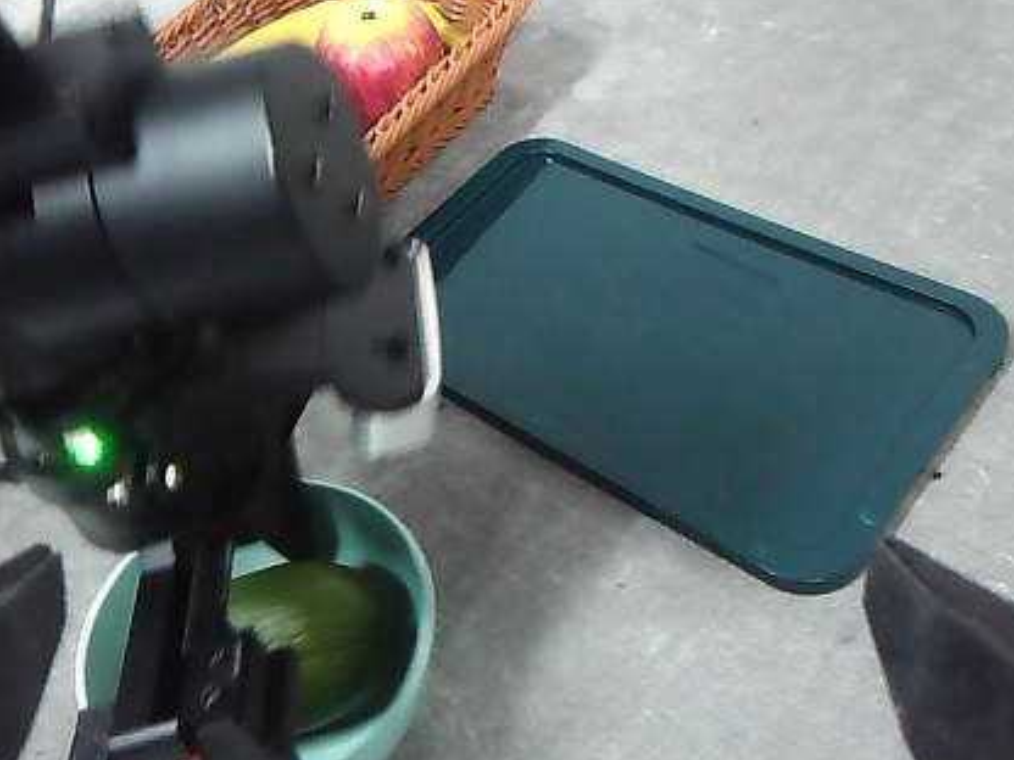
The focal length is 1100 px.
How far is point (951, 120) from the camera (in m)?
0.56
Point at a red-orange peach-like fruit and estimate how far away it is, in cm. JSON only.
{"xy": [376, 52], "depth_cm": 56.9}
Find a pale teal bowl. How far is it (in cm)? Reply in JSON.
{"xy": [410, 654], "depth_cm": 38.0}
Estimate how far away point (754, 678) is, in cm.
38.1
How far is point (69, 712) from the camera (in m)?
0.42
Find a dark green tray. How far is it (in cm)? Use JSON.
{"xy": [715, 354], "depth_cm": 47.6}
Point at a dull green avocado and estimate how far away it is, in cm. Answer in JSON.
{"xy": [320, 632], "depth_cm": 35.7}
